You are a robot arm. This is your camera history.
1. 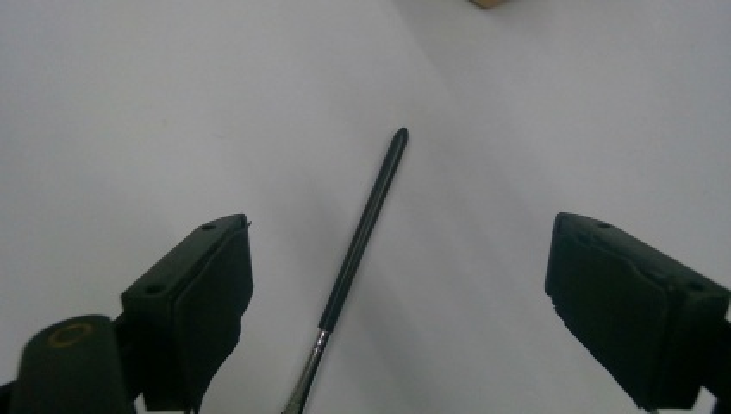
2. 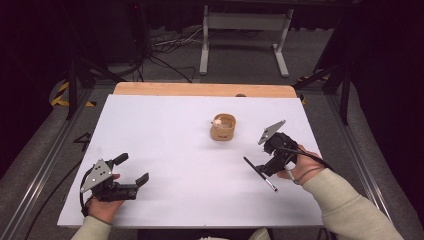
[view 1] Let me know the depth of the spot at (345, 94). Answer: 18.9 cm
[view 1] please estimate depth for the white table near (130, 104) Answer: 17.7 cm
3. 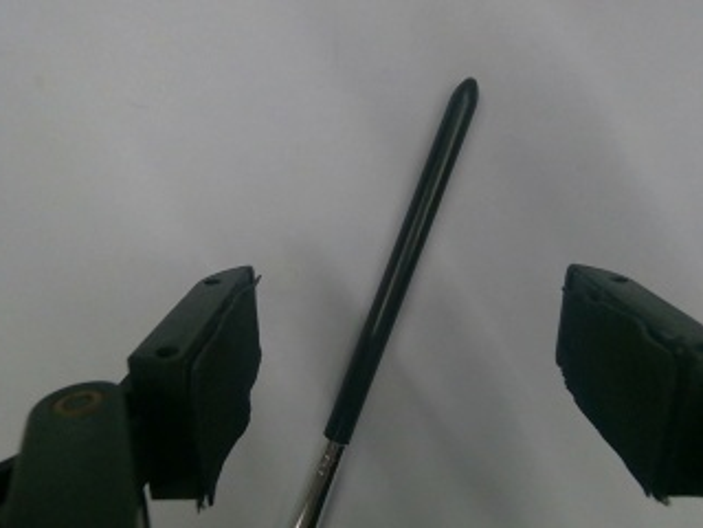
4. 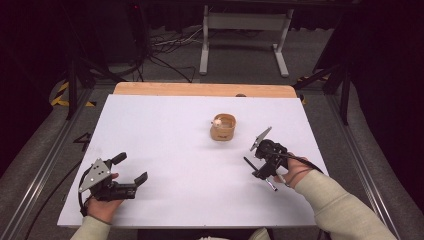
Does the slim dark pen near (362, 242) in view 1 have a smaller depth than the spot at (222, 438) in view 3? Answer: no
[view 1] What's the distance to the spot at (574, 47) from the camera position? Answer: 20.7 cm
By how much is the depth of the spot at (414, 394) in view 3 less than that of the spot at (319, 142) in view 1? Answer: 5.0 cm
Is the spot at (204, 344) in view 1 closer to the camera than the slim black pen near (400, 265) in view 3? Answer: yes
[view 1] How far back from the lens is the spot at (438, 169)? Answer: 19.1 cm
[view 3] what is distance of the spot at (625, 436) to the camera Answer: 7.5 cm
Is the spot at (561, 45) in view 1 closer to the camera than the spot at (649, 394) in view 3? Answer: no
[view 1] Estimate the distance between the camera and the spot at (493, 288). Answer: 18.8 cm
